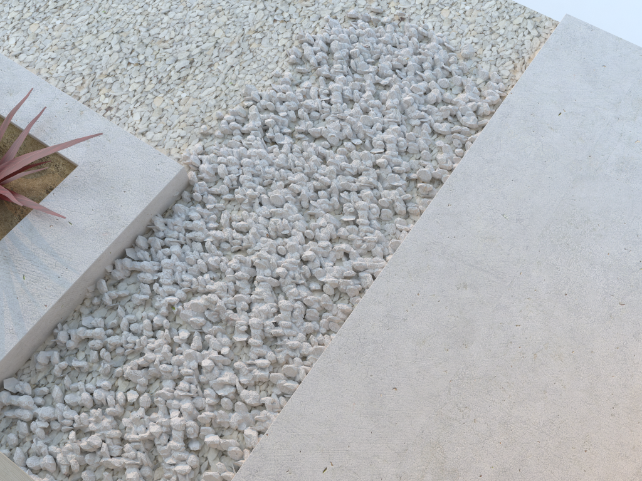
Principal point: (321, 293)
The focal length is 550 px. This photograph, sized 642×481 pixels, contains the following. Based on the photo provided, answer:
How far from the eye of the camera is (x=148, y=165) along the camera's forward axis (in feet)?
6.83

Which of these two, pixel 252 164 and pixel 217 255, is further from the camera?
pixel 252 164

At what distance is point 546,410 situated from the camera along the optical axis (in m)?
1.79

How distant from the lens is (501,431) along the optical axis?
1762 mm

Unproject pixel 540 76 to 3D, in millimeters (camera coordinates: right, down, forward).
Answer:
(920, -908, 2325)

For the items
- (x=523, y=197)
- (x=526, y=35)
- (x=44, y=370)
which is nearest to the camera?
(x=44, y=370)

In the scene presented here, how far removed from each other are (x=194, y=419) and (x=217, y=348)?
0.24 meters

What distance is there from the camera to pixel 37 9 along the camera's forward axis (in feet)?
8.36

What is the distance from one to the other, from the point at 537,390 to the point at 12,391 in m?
1.73

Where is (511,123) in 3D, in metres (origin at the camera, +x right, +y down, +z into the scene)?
(0.77, -0.68, 2.23)

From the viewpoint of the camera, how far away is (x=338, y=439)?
1.75m

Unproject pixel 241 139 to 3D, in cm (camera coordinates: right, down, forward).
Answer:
(-32, -62, 223)

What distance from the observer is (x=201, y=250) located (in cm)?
205

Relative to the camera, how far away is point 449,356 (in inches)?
73.1

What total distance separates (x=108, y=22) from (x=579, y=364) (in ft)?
8.00

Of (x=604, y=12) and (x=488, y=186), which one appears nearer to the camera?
(x=488, y=186)

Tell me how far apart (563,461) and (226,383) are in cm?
110

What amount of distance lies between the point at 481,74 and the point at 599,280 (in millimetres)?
1035

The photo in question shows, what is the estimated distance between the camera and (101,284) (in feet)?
6.46

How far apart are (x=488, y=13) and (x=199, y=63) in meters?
1.34

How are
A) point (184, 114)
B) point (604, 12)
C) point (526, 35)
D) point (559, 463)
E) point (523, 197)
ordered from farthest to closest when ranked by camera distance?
point (604, 12)
point (526, 35)
point (184, 114)
point (523, 197)
point (559, 463)

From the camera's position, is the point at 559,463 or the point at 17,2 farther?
the point at 17,2

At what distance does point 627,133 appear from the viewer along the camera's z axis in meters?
2.21
